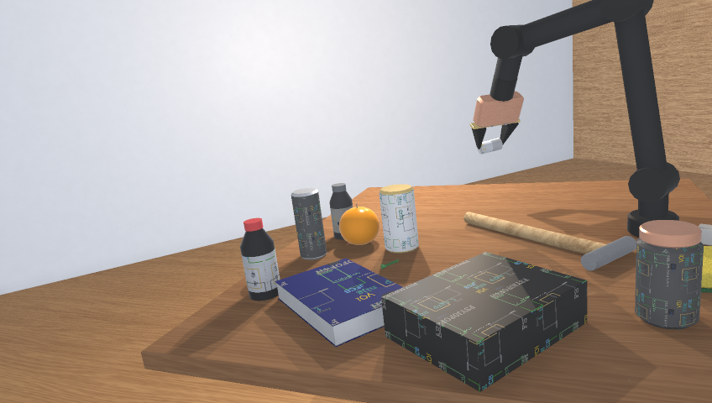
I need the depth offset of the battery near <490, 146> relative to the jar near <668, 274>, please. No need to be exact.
It's 521 millimeters farther away.
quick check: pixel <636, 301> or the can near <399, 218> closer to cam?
The closer one is pixel <636, 301>.
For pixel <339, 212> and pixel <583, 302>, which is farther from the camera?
It's pixel <339, 212>.
